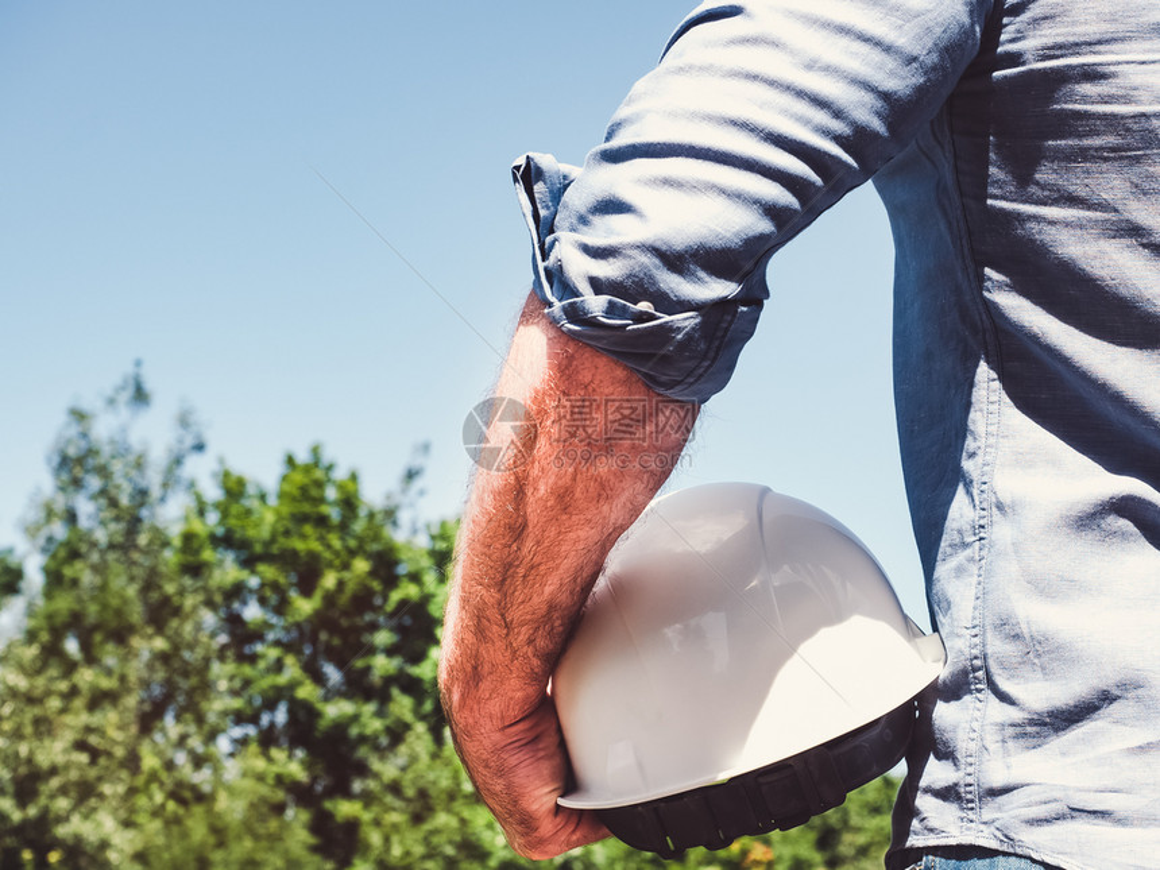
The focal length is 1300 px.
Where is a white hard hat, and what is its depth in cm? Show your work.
Position in the image: (735, 672)
Opposite edges: (573, 807), (870, 556)
Apparent span = sqrt((870 - 573)^2 + (807 - 556)^2) = 389 px
Real span: about 25.0 cm
Distance from the camera = focal length * real span / apparent span = 1300 * 25.0 / 389 = 83.5 cm
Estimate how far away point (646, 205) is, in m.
0.647
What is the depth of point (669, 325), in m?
0.654
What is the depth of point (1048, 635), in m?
0.671
